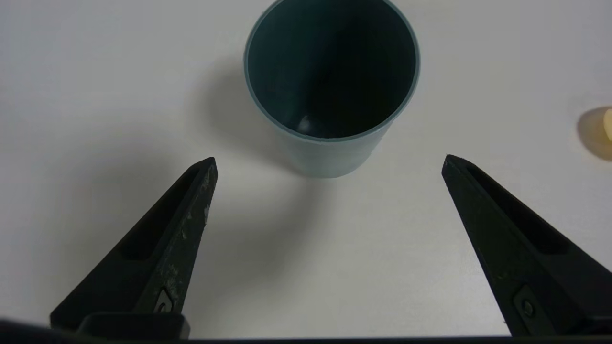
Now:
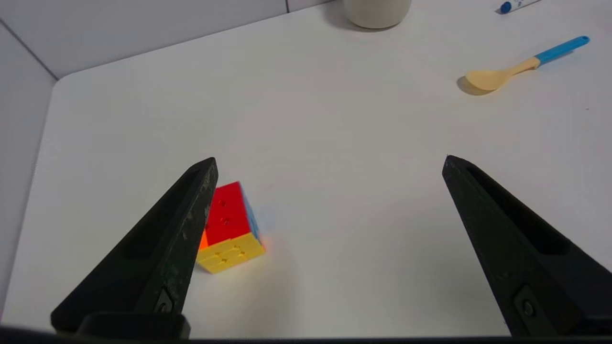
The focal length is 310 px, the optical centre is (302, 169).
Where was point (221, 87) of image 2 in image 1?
[140, 99]
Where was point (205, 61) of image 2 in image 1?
[107, 32]
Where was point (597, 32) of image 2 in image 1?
out of view
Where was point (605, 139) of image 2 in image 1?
out of view
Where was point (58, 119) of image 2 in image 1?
out of view
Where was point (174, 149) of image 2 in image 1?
[68, 240]
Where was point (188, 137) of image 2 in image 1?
[91, 214]
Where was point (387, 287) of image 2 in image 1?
out of view
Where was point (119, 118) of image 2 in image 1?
out of view
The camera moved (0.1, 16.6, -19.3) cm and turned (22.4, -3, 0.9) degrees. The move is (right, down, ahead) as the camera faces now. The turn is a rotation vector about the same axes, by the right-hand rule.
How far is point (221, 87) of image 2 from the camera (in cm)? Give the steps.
Same point in image 1: (140, 99)
Lens distortion: small
Corrected for the turn = (140, 99) rotated by (-22.4, 3, -0.9) degrees = (161, 224)
Shift in y = 224 - 87 = 137 px
Pixels from centre = 224 - 169 = 55 px
Depth = (focal length · move down - pixels from centre · move ahead) / shift = (310 · 16.6 - 55 · (-19.3)) / 137 = (5146 - (-1061.5)) / 137 = 6207.5 / 137 = 45.3 cm
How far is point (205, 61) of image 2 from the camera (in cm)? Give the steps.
Same point in image 1: (107, 32)
Lens distortion: small
Corrected for the turn = (107, 32) rotated by (-22.4, 3, -0.9) degrees = (143, 166)
Shift in y = 166 - 61 = 105 px
Pixels from centre = 166 - 169 = -3 px
Depth = (focal length · move down - pixels from centre · move ahead) / shift = (310 · 16.6 - (-3) · (-19.3)) / 105 = (5146 - 57.9) / 105 = 5088.1 / 105 = 48.5 cm
